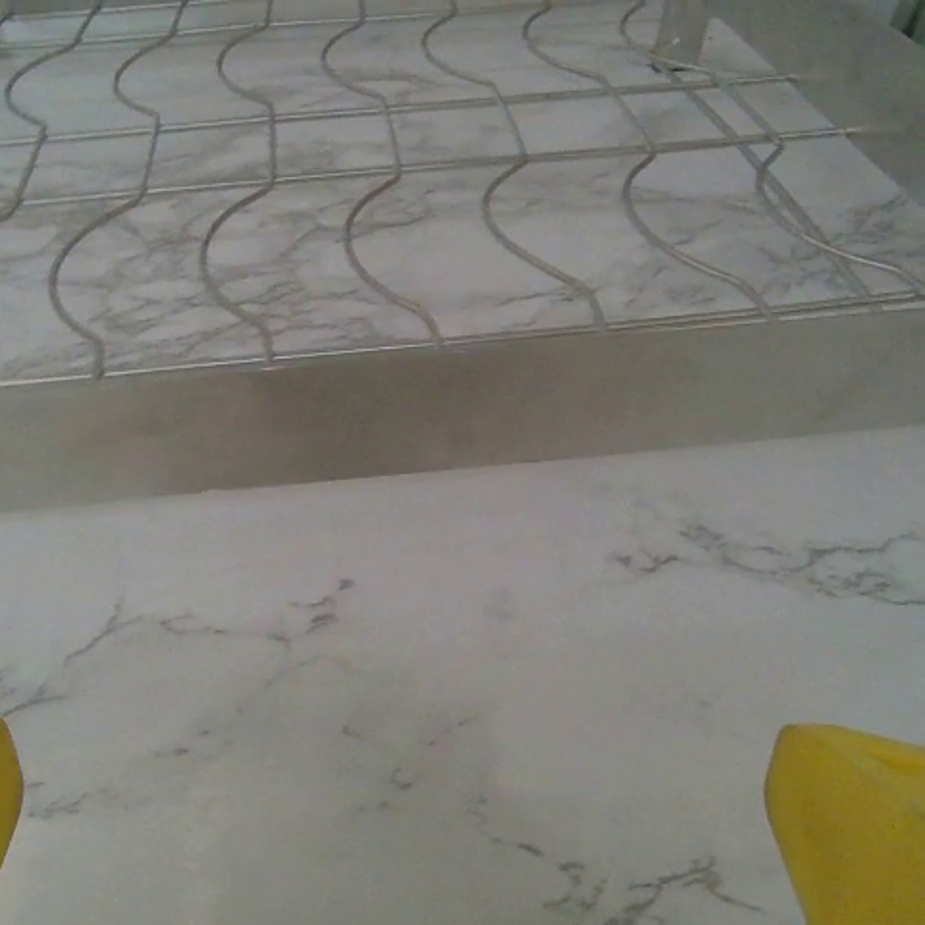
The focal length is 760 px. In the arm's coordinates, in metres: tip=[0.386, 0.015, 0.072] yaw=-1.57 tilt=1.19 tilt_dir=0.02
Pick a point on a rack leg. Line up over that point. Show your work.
Rack leg: at (683, 29)
Spot straight below the gripper: (406, 892)
Offset right in the image ≈ 0.130 m
Offset up in the image ≈ 0.348 m
Image right, in the arm's axes = (cos(yaw), sin(yaw)) = (cos(-1.57), sin(-1.57)) = (0.001, -1.000)
Image up, in the arm's axes = (-sin(yaw), cos(yaw)) = (1.000, 0.001)
Move = offset right · image right + offset up · image up = 0.130 · (0.001, -1.000) + 0.348 · (1.000, 0.001) = (0.348, -0.130) m
Target = tip + move = (0.386, 0.015) + (0.348, -0.130) = (0.734, -0.115) m
Length of the move = √(0.348² + (-0.130)²) = 0.371 m
Lined up before moving (within 0.02 m)? 0.371 ≥ 0.02, so no
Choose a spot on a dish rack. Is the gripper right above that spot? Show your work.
Dish rack: at (133, 249)
Spot straight below the gripper: (406, 892)
Offset right in the image ≈ -0.098 m
Offset up in the image ≈ 0.207 m
Image right, in the arm's axes = (cos(yaw), sin(yaw)) = (cos(-1.57), sin(-1.57)) = (0.001, -1.000)
Image up, in the arm's axes = (-sin(yaw), cos(yaw)) = (1.000, 0.001)
Move = offset right · image right + offset up · image up = -0.098 · (0.001, -1.000) + 0.207 · (1.000, 0.001) = (0.207, 0.098) m
Target = tip + move = (0.386, 0.015) + (0.207, 0.098) = (0.593, 0.113) m
Length of the move = √(0.207² + 0.098²) = 0.229 m
Lined up (within 0.02 m)? 0.229 ≥ 0.02, so no
